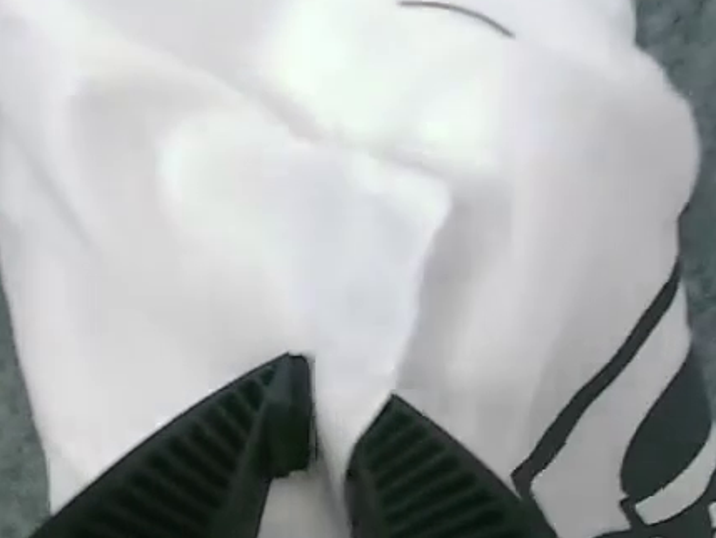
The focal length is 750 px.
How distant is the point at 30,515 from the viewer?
15.0 cm

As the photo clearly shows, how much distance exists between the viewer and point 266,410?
0.114 metres

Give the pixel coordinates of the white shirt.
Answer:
(309,156)

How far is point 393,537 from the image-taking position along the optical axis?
91 mm

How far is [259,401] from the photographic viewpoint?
0.383ft

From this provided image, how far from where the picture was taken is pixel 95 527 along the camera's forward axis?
8.9cm

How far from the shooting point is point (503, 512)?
0.307 ft

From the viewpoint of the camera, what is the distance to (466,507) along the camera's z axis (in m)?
0.095

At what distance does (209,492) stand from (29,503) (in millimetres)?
71

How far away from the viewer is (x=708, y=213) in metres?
0.151

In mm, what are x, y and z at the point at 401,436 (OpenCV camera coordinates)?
(6, 24, 109)

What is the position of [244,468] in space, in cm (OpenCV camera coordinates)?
(-1.5, 2.7, 10.3)
